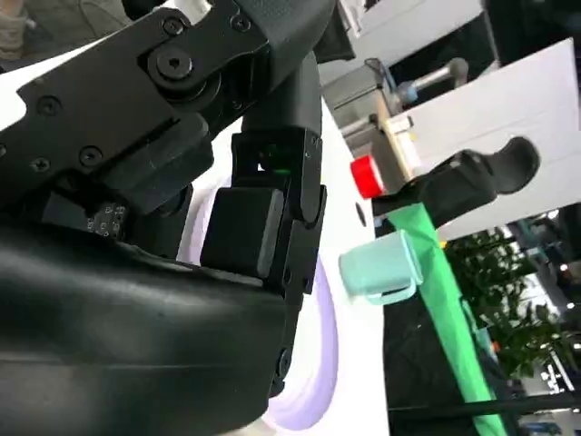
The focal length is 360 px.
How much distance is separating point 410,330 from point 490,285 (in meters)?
3.665

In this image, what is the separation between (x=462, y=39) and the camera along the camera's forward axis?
300.0 cm

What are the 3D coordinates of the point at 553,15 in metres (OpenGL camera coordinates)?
(2.427, 1.902, -3.262)

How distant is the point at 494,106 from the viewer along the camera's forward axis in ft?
6.716

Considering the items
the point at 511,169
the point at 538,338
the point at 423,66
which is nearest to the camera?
the point at 511,169

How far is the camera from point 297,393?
268 mm

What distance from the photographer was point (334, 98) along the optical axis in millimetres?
2502

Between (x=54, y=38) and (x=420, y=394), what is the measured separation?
1.522 metres

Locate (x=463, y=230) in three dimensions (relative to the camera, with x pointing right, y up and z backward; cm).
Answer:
(121.8, -6.3, -249.8)

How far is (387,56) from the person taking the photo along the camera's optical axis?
10.057 ft

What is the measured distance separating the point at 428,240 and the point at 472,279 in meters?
3.270

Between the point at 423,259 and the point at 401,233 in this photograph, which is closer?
the point at 401,233

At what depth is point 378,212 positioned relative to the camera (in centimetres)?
140.6

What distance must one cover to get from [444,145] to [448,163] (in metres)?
0.794

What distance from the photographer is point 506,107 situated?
2045mm

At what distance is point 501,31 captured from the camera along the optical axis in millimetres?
3299

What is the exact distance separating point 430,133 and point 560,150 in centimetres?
80.9

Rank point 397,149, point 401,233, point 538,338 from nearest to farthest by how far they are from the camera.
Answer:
point 401,233 < point 397,149 < point 538,338

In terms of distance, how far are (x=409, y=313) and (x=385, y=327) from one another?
0.071 meters

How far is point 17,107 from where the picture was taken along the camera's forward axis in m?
0.156

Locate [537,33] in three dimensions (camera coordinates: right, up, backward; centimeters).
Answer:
(235.1, 179.4, -335.1)

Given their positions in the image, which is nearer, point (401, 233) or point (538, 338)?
point (401, 233)

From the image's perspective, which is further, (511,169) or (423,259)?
(511,169)
